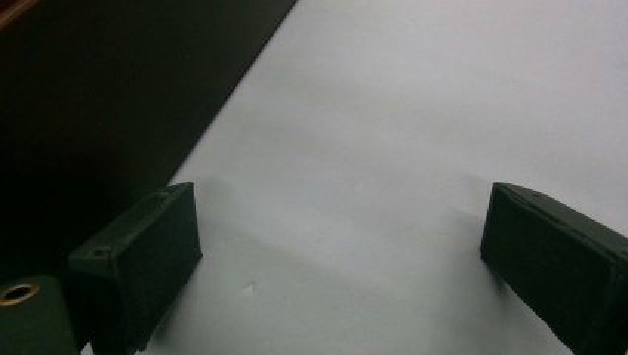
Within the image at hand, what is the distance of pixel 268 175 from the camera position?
0.372ft

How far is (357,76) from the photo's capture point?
0.436 feet

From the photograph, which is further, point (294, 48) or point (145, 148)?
point (294, 48)

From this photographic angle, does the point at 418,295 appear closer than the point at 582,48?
Yes

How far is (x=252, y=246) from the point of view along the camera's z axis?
0.102 m

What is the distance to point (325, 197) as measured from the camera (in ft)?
0.359

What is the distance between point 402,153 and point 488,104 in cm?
4.2

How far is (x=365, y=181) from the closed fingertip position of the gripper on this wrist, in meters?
0.012

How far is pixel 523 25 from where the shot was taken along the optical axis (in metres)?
0.144

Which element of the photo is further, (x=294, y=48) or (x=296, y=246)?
(x=294, y=48)

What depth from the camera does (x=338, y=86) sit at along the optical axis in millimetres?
131

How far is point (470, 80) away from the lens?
13.0 centimetres

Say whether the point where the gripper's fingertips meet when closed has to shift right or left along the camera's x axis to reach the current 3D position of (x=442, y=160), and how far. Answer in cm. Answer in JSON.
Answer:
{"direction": "right", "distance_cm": 3.7}

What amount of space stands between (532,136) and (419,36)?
0.208 ft

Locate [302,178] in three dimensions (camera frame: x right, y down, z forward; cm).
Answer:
(-0.3, 0.0, 11.3)

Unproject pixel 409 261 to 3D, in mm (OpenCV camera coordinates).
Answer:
(30, 26, 99)

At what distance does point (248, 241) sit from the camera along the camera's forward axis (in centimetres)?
10.3

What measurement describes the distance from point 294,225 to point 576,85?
126 millimetres

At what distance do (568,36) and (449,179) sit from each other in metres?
0.096

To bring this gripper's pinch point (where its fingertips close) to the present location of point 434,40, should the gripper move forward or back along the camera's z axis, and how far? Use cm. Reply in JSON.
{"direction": "forward", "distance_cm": 2.9}

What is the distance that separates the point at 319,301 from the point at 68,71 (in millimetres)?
85

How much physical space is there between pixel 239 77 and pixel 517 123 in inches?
4.31

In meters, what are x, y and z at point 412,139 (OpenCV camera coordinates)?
(0.037, -0.014, 0.118)

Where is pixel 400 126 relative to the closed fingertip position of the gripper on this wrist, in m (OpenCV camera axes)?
(0.024, -0.028, 0.009)

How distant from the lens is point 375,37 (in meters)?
0.143
